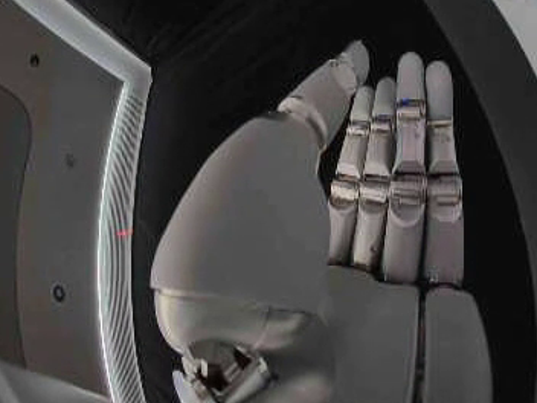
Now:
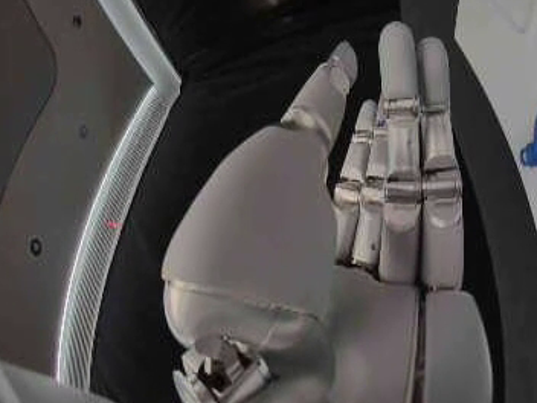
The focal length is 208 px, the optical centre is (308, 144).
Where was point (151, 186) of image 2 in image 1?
[148, 182]
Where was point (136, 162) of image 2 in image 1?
[128, 166]
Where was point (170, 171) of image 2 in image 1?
[161, 159]
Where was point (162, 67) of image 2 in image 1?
[128, 62]
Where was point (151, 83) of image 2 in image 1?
[122, 82]
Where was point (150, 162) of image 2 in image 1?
[141, 160]
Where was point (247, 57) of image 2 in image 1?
[209, 15]
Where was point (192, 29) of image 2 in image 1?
[148, 12]
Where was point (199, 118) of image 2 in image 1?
[175, 95]
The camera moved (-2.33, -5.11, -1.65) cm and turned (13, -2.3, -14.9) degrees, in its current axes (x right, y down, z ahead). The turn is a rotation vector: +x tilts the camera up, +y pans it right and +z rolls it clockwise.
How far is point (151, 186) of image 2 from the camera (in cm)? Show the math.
Match in image 1: (148, 182)
Lens distortion: too large to triangulate
Depth by eye ≈ 124.7 cm
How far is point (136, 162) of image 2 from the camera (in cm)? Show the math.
Match in image 1: (128, 166)
Lens distortion: too large to triangulate
Depth by eye ≈ 131.7 cm
